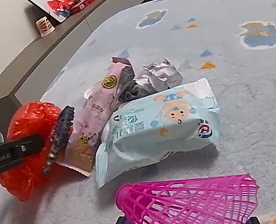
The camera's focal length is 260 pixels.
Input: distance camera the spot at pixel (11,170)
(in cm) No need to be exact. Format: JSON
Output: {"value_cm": 21}
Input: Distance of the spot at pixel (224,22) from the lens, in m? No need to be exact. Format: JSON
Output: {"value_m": 0.37}
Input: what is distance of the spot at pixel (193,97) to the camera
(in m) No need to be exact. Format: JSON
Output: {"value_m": 0.20}
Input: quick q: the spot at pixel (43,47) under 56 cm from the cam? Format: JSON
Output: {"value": false}
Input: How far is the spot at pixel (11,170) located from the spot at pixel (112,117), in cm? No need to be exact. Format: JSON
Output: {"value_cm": 10}
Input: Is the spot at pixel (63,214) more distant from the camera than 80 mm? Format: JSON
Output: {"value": true}
